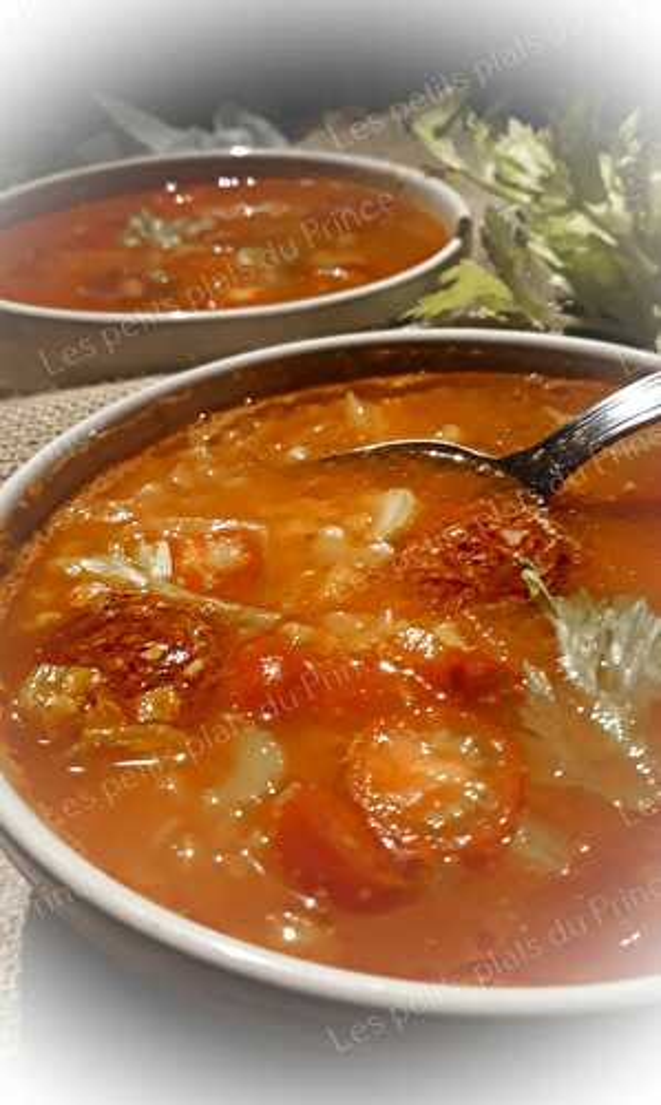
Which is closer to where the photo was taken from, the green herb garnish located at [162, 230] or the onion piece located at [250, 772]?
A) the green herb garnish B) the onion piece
B
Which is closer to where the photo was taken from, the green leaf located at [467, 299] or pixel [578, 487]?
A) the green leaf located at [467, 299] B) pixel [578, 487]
B
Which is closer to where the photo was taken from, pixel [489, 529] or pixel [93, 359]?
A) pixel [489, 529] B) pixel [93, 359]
A
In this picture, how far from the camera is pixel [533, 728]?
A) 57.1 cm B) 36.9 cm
B
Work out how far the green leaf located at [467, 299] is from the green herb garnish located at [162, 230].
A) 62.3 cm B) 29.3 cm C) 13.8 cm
C
